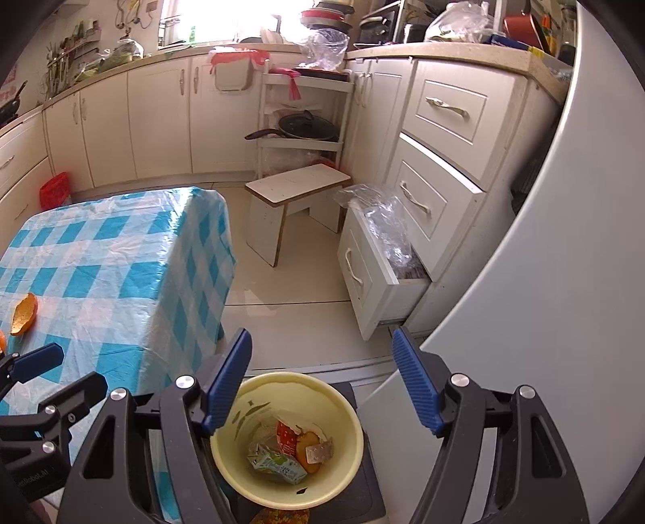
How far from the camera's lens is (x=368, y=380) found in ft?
2.065

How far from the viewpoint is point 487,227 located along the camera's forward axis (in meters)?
0.383

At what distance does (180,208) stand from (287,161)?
799mm

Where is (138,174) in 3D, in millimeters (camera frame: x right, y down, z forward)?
(-1062, -552, 1065)

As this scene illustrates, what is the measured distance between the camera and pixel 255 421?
44.4 centimetres

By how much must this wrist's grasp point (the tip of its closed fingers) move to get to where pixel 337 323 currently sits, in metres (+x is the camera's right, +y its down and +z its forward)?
(0.044, 0.127, 0.617)

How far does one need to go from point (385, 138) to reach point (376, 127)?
0.080m

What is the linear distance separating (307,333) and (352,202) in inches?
15.49

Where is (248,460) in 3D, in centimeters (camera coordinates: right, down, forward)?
(-15.1, 38.5, 37.7)

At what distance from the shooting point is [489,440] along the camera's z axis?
0.534 feet

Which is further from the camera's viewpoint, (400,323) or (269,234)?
(269,234)

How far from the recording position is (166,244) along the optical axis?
0.896ft

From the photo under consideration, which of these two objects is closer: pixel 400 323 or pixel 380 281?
pixel 380 281

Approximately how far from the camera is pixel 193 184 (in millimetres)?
1213

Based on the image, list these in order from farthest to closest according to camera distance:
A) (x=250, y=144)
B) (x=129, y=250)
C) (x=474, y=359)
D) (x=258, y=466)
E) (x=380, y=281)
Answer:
(x=250, y=144), (x=380, y=281), (x=258, y=466), (x=129, y=250), (x=474, y=359)

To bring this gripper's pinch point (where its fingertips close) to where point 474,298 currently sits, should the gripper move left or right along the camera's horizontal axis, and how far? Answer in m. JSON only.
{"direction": "right", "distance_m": 0.146}

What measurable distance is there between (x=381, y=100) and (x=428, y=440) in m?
0.849

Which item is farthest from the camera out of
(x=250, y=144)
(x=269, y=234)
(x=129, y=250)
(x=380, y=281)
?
(x=250, y=144)

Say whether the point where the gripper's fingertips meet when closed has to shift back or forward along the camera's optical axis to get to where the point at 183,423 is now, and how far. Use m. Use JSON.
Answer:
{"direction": "back", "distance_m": 0.077}

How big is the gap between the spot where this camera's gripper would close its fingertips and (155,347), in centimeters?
18.3

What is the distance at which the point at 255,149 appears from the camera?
1.144 metres

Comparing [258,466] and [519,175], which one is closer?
[519,175]

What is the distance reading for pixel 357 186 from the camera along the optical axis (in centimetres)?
61.1

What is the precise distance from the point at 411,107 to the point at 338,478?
30.22 inches

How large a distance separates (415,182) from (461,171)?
152 mm

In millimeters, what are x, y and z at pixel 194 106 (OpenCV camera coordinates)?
(-629, -801, 898)

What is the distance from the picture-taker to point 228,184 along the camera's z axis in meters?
1.246
